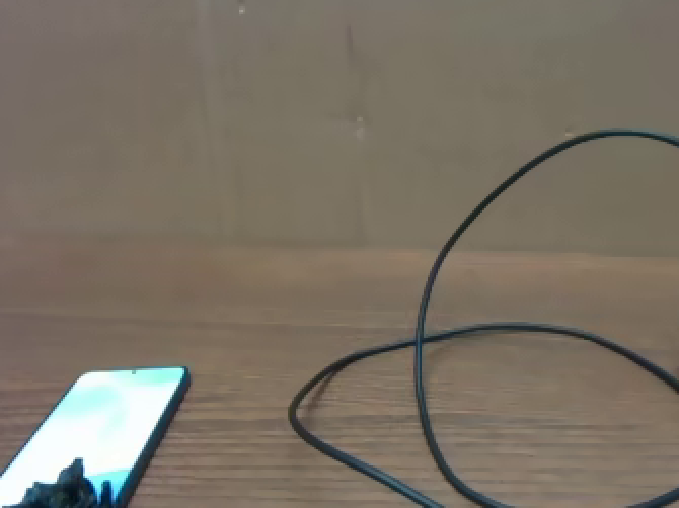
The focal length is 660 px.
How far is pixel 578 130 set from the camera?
1.826 feet

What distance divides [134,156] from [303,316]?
0.906 feet

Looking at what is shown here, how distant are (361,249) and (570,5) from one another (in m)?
0.290

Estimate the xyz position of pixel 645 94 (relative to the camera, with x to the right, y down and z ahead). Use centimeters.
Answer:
(26.0, -13.7, 52.9)

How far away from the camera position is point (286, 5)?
0.597 metres

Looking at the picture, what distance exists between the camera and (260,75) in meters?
0.628

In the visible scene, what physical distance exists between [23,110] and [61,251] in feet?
0.475

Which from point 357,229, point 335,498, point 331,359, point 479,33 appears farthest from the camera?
point 357,229

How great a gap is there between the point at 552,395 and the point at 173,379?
0.814 ft

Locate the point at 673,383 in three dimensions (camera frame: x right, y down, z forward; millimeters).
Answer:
(215, 84, 394)

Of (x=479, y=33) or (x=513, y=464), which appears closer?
(x=513, y=464)

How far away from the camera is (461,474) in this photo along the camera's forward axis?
1.147 feet

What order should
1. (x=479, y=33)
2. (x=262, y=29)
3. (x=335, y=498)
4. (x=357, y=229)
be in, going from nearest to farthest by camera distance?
(x=335, y=498), (x=479, y=33), (x=262, y=29), (x=357, y=229)

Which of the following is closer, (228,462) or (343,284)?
(228,462)

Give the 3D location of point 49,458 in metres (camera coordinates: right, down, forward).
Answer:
(-0.161, 0.116, 0.398)

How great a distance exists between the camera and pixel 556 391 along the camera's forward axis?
40.6 cm

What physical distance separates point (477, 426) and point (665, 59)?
1.150 feet

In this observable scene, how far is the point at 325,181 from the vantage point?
64.7 cm

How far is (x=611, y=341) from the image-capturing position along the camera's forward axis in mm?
447

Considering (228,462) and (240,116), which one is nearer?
(228,462)

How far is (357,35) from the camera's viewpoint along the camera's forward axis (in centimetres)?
58.8

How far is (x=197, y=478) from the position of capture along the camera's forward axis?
37.6 cm

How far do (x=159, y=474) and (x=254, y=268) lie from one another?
0.273m
